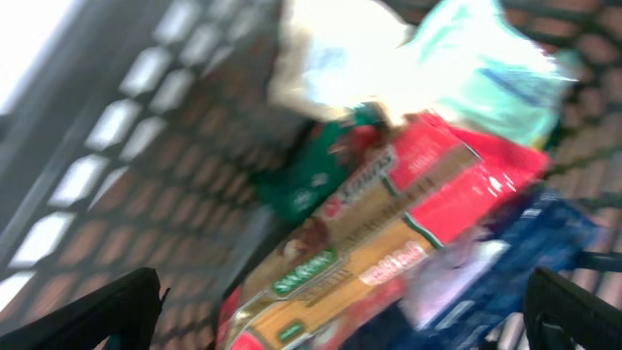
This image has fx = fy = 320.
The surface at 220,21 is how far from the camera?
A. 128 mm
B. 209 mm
B.
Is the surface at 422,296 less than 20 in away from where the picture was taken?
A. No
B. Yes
B.
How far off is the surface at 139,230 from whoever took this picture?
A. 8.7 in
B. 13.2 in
A.
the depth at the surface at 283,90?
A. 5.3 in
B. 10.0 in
B.
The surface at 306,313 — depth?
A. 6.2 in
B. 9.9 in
B.
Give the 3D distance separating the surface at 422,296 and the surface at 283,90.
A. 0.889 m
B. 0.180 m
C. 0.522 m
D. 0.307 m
B.
